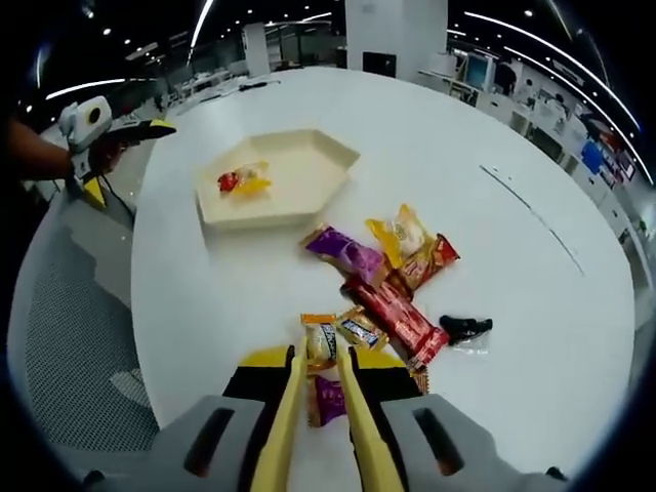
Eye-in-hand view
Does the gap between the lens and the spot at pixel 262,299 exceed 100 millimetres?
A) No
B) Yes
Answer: B) Yes
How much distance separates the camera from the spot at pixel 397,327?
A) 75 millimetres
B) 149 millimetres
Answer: B) 149 millimetres
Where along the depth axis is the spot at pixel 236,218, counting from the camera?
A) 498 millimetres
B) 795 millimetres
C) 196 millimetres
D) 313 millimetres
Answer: C) 196 millimetres
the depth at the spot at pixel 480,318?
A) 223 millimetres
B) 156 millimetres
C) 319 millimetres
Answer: B) 156 millimetres
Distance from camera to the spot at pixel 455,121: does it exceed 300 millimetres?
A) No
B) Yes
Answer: B) Yes
